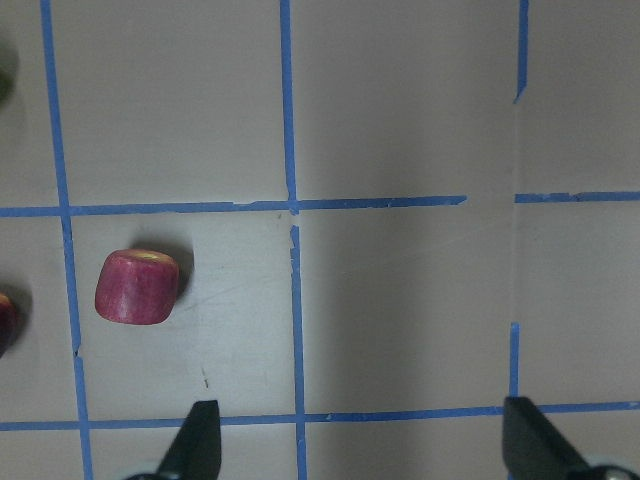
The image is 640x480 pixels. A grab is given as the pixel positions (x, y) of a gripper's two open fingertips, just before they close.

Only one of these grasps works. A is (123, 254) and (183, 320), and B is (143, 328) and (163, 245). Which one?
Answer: B

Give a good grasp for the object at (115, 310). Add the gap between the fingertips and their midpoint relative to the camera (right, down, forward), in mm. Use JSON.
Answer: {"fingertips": [[95, 275], [184, 292]], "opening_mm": 90, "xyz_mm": [-183, 42, 466]}

